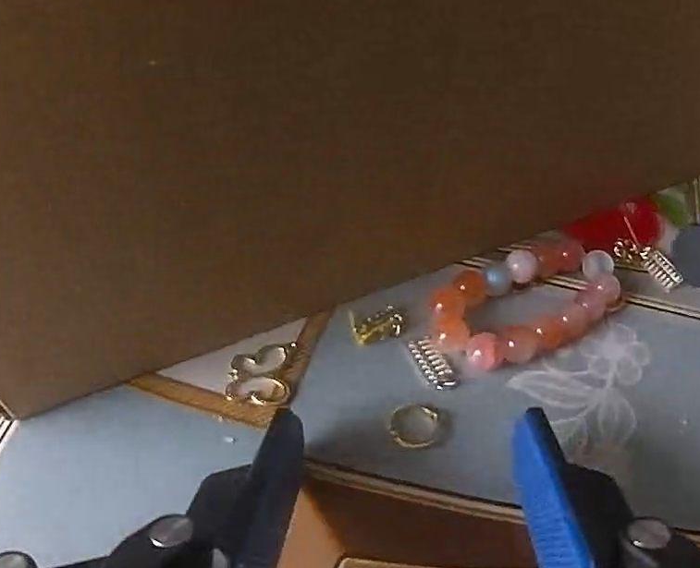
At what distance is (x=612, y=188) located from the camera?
0.182m

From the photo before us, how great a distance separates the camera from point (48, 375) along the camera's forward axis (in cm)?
12.6

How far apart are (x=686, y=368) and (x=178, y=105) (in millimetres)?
149

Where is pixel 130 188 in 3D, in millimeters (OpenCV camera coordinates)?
(-42, -18, 102)

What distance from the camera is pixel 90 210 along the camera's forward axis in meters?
0.101

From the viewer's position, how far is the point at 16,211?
0.093 m

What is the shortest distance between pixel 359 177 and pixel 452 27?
4.0 cm

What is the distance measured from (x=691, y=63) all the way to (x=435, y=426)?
138mm

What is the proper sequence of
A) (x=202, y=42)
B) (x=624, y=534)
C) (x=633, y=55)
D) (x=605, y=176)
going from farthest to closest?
(x=605, y=176) > (x=633, y=55) > (x=202, y=42) > (x=624, y=534)

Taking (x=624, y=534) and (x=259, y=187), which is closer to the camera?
(x=624, y=534)

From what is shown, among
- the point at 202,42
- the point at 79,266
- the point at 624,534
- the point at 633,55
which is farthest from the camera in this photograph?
the point at 633,55

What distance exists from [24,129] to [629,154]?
0.173 metres

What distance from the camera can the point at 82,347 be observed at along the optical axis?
125mm

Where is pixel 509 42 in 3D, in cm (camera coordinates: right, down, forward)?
(3.4, -5.4, 11.4)

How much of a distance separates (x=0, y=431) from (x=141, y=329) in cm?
5.3

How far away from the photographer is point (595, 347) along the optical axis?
151 mm

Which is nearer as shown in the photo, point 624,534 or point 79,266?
point 624,534

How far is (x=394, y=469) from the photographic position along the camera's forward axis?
127mm

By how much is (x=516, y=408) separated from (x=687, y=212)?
0.122 meters

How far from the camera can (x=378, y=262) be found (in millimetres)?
153

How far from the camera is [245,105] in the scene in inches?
3.96

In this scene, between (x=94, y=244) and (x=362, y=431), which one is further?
(x=362, y=431)

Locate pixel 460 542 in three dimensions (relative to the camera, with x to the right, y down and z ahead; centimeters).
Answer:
(2.3, 5.7, 11.4)
